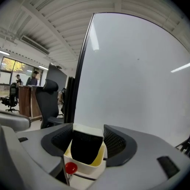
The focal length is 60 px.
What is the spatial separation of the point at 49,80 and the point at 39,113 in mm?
1160

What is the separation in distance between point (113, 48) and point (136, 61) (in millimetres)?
90

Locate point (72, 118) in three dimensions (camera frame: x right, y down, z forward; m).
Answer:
(-0.077, 0.083, 0.181)

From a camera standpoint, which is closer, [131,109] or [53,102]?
[131,109]

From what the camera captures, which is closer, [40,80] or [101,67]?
[101,67]

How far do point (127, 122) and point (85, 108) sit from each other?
14.2cm

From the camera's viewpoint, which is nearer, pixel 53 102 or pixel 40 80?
pixel 53 102

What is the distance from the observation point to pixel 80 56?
0.601 ft

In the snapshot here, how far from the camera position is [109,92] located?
168mm

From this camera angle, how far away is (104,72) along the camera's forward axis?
0.171 metres

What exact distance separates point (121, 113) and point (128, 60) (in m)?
0.174

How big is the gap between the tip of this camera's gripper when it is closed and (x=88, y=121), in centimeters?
7.9

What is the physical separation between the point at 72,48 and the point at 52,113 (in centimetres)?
235.9

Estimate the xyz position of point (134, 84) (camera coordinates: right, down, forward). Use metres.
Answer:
(0.122, -0.032, 0.156)

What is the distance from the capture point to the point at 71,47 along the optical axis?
1614mm

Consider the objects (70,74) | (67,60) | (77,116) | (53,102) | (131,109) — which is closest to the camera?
(131,109)

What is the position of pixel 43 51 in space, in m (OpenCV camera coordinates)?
(-1.864, -1.644, 1.257)

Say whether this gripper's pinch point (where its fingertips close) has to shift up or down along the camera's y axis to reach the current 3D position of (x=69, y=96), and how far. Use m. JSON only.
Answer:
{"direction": "up", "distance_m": 0.048}

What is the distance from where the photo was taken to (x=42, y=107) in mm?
489

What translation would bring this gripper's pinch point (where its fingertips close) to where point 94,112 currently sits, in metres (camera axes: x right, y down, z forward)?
(0.019, 0.002, 0.068)

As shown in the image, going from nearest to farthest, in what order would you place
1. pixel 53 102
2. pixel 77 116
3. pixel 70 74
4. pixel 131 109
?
pixel 131 109
pixel 77 116
pixel 53 102
pixel 70 74

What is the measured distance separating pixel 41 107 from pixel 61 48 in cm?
238.4

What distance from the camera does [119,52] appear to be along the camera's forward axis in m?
0.162

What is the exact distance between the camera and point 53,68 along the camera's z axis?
3.529ft

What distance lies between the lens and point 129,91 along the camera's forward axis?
15.8 cm

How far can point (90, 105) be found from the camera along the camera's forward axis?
17.6 centimetres

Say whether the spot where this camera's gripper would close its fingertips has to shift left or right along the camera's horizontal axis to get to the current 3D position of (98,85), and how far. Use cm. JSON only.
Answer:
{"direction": "right", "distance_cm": 2.9}
